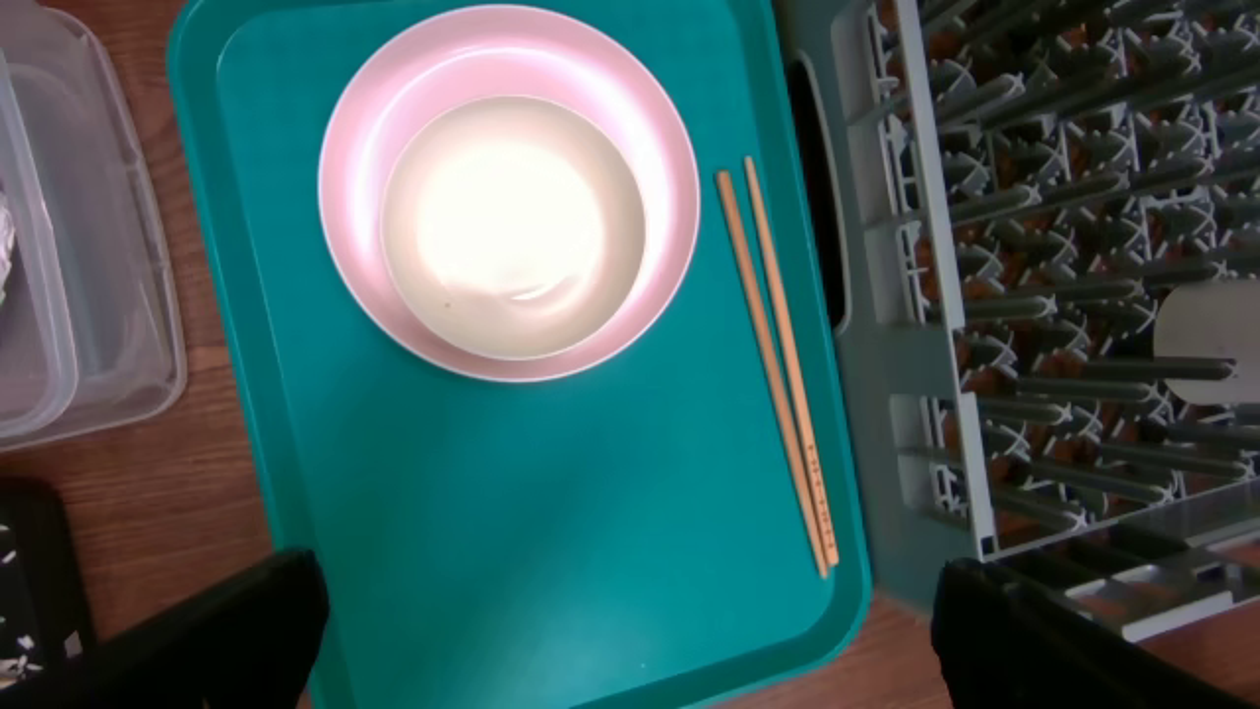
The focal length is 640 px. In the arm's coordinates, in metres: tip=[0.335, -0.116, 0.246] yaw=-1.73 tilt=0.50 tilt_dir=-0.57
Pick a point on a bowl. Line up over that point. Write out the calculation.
Bowl: at (483, 52)
Where the gripper would land: (527, 419)
Gap right in the picture: about -0.026 m
Gap up in the picture: about 0.186 m
Picture right, in the arm's axes = (cos(yaw), sin(yaw)) = (cos(-1.73), sin(-1.73)) = (-0.159, -0.987)
Picture up, in the arm's axes = (-sin(yaw), cos(yaw)) = (0.987, -0.159)
Move = gap right * picture right + gap up * picture up = -0.026 * (-0.159, -0.987) + 0.186 * (0.987, -0.159) = (0.188, -0.004) m
Target = tip + move = (0.335, -0.116) + (0.188, -0.004) = (0.523, -0.120) m
Length of the move = sqrt(0.188^2 + (-0.004)^2) = 0.188 m
Lined up before the move (within 0.02 m)? 0.188 >= 0.02, so no
